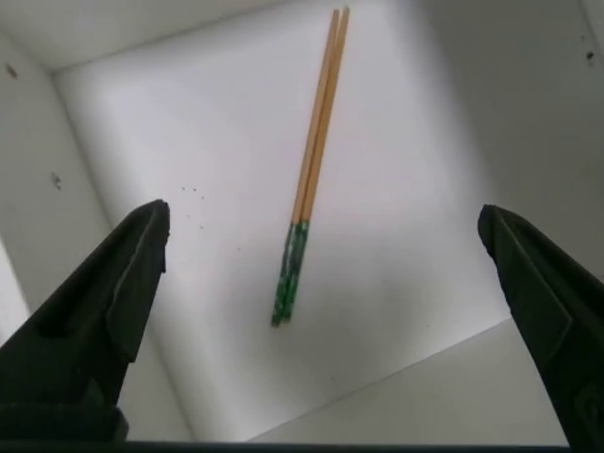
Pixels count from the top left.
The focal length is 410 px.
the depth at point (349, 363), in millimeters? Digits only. 284
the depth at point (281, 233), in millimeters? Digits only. 283
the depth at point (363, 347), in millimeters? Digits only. 284
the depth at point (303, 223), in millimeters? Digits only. 285
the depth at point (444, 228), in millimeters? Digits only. 294
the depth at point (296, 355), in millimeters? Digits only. 282
